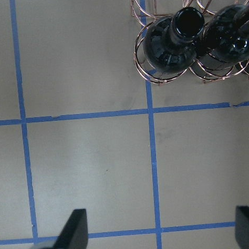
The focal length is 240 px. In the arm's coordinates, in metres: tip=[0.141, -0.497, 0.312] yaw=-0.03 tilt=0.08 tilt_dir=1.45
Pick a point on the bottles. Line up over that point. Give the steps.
Bottles: pixel (172, 49)
Where the gripper would land: (147, 151)
Offset right in the image ≈ 0.025 m
Offset up in the image ≈ 0.140 m
Image right, in the arm's axes = (cos(yaw), sin(yaw)) = (cos(-0.03), sin(-0.03)) = (1.000, -0.030)
Image up, in the arm's axes = (-sin(yaw), cos(yaw)) = (0.030, 1.000)
Move = offset right · image right + offset up · image up = 0.025 · (1.000, -0.030) + 0.140 · (0.030, 1.000) = (0.029, 0.139) m
Goal = tip + move = (0.141, -0.497) + (0.029, 0.139) = (0.170, -0.358) m
Length of the move = √(0.029² + 0.139²) = 0.142 m
Lined up before the move (within 0.02 m)? 0.142 ≥ 0.02, so no
